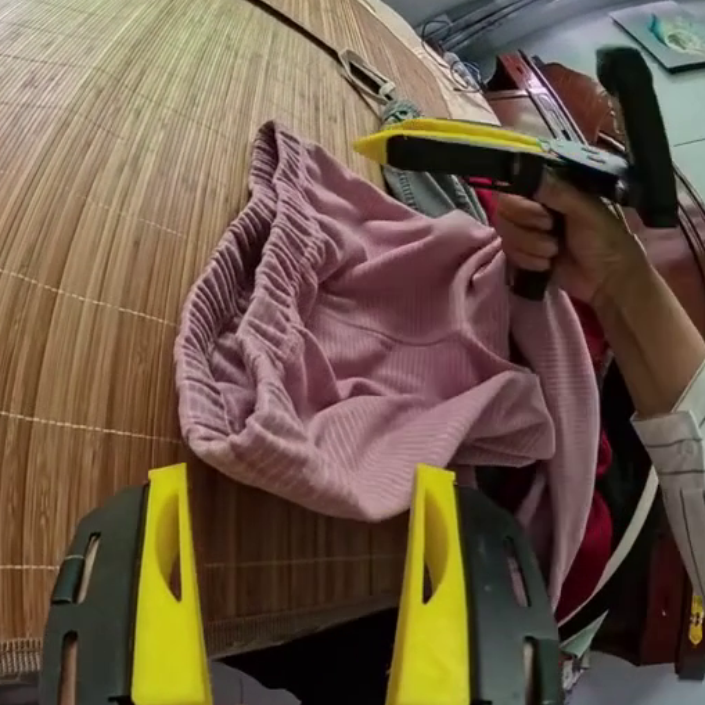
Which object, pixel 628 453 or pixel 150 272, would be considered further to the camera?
pixel 628 453

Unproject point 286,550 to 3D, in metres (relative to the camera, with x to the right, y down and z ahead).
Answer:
(-0.056, 0.169, 0.303)

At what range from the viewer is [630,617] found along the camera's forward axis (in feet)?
3.584

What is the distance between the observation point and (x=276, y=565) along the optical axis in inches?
11.41

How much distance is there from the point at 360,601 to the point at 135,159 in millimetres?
491

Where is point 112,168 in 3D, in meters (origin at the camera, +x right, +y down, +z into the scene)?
(-0.193, -0.174, 0.289)

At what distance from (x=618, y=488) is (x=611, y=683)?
1474 mm

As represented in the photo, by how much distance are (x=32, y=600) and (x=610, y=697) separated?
7.284ft

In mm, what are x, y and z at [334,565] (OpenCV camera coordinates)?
(-14, 205, 340)

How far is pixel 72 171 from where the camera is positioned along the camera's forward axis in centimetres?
25.9

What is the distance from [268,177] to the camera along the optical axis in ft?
1.394

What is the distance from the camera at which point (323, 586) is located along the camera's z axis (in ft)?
1.059

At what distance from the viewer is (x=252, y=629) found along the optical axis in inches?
9.93

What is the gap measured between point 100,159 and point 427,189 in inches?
19.92

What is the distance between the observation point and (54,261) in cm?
23.0

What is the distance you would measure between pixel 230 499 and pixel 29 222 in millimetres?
265

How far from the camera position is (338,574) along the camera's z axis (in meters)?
0.342

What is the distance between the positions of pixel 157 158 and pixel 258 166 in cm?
12.3

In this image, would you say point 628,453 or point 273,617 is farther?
point 628,453

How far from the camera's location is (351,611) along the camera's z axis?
1.114ft

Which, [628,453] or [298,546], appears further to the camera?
[628,453]
